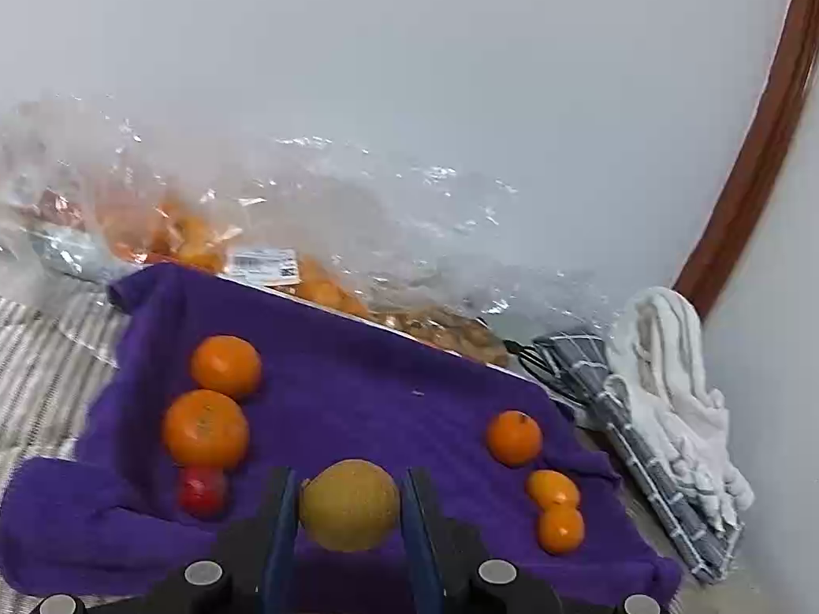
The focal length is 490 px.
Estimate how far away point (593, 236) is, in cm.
56.3
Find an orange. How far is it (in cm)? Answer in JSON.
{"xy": [204, 423], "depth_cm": 20.8}
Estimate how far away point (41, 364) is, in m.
0.229
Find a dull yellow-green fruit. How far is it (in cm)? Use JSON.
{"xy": [348, 508], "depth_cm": 11.7}
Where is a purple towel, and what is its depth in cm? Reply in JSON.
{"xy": [94, 523], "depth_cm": 13.6}
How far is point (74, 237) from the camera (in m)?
0.286
